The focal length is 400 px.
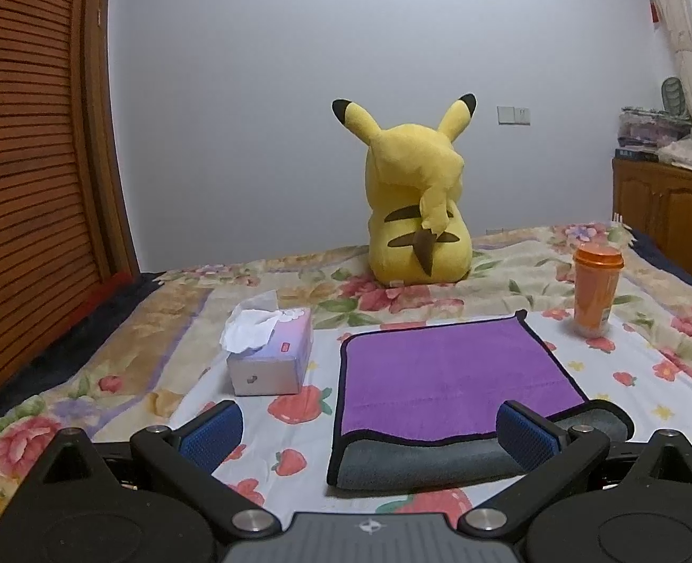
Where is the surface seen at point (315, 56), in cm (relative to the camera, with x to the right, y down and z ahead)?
(-15.1, -102.2, 158.1)

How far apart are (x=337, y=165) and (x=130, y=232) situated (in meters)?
1.10

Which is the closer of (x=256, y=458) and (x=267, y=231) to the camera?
(x=256, y=458)

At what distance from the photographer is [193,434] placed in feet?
0.34

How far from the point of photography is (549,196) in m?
1.76

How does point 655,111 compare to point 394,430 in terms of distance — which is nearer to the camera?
point 394,430

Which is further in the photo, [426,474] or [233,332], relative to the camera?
[233,332]

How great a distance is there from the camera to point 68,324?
26.52 inches

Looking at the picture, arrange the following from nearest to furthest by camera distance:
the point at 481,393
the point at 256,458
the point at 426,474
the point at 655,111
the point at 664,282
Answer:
1. the point at 426,474
2. the point at 256,458
3. the point at 481,393
4. the point at 664,282
5. the point at 655,111

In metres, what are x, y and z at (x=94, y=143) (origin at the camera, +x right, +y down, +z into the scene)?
(-0.628, -0.353, 0.794)

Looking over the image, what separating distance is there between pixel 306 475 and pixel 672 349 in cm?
58.1

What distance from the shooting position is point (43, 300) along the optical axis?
24.75 inches

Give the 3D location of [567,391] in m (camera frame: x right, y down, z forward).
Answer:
(0.262, 0.128, 0.403)

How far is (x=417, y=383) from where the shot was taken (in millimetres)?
468

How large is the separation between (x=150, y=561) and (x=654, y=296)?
0.92 meters

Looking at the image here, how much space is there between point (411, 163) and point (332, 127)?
3.467ft

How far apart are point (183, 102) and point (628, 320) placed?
190.5cm

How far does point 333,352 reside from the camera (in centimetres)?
57.7

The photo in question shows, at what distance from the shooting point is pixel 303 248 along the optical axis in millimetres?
1868

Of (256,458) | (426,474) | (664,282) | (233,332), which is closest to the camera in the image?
(426,474)

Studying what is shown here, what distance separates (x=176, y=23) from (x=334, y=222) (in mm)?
1315

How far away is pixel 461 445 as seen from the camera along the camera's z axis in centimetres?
33.9

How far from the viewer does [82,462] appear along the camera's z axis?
0.07m
